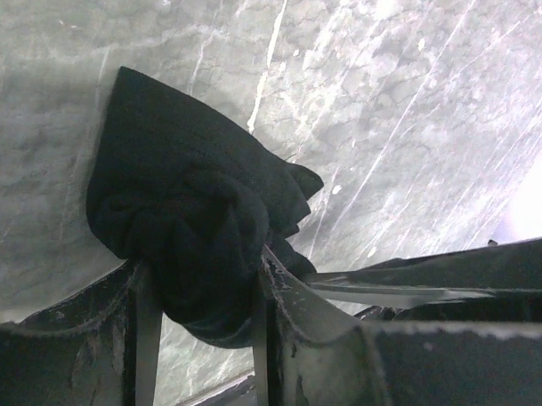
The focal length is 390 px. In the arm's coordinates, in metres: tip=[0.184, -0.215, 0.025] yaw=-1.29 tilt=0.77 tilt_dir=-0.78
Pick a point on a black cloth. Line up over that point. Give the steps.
Black cloth: at (196, 197)
Where the gripper would land: (182, 224)
Gap right in the picture ~ -0.005 m (measured parallel to the ground, though from here the point appears right of the landing spot)
Gap up in the picture ~ 0.023 m
Picture right, in the arm's axes = (cos(yaw), sin(yaw)) = (cos(-1.29), sin(-1.29)) = (0.277, -0.961)
Picture up, in the arm's axes = (-sin(yaw), cos(yaw)) = (0.961, 0.277)
Move = gap right * picture right + gap up * picture up = -0.005 * (0.277, -0.961) + 0.023 * (0.961, 0.277) = (0.021, 0.011) m
Goal = tip + move = (0.184, -0.215) + (0.021, 0.011) = (0.205, -0.204) m
Length of the move = sqrt(0.021**2 + 0.011**2) = 0.024 m
Already lined up (within 0.02 m)? 0.024 >= 0.02, so no
